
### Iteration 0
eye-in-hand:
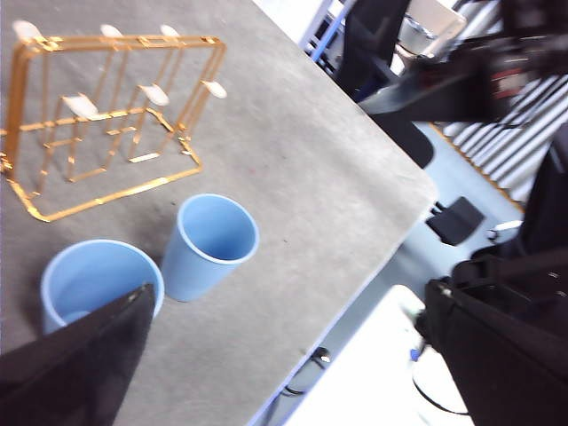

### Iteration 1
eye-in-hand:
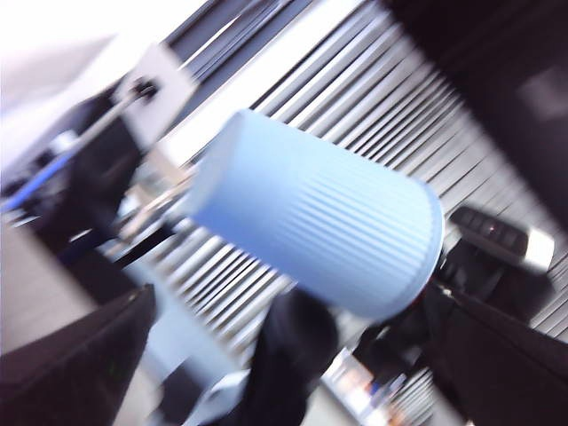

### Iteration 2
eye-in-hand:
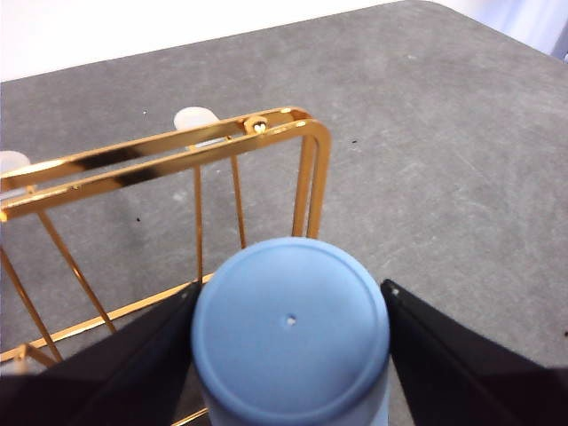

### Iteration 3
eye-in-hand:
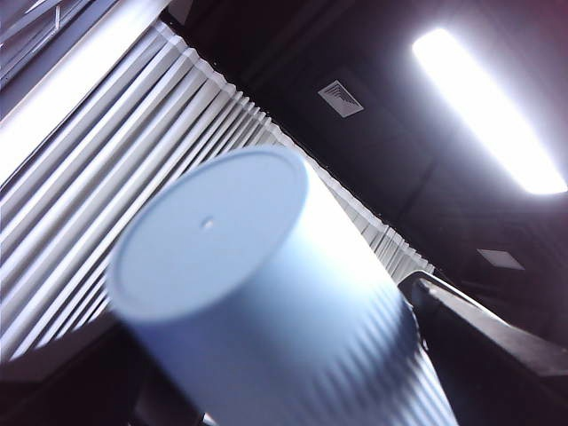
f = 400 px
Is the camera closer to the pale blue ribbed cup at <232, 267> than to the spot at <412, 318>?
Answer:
yes
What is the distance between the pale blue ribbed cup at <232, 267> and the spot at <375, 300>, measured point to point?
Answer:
About 1.5 in apart.
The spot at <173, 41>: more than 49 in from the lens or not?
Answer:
yes
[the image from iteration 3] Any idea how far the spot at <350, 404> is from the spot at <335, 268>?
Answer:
Around 1.2 in, point to point.
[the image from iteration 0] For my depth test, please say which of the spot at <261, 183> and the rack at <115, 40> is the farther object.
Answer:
It would be the spot at <261, 183>.
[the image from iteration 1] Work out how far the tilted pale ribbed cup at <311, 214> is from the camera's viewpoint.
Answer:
7.2 in from the camera.
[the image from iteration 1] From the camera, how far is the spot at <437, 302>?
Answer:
That's 4.8 in.
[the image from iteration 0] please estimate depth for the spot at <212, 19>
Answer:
It's roughly 34.5 in from the lens.
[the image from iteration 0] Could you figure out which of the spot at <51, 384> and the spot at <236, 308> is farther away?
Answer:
The spot at <236, 308>, I'd say.
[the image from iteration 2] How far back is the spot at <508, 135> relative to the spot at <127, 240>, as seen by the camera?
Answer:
It's 4.8 in farther away.
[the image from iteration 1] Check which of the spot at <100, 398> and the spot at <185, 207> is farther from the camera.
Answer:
The spot at <185, 207> is more distant.
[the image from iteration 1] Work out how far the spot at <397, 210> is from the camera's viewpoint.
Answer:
About 7.4 in.
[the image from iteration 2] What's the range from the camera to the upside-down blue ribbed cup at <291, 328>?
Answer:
Looks like 4.1 in.
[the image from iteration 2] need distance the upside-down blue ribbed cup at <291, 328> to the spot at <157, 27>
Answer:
Roughly 21.1 in.
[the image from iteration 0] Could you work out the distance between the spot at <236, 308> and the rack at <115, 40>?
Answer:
Approximately 12.3 in.
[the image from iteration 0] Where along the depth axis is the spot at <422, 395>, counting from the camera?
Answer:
It's 21.2 in away.
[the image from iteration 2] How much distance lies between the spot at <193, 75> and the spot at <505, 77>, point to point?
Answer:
It's about 16.0 in.
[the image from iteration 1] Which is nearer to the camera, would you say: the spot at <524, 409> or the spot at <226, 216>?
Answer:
The spot at <524, 409> is the nearer one.
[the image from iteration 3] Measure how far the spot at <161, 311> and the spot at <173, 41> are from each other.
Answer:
Just about 126.3 in.
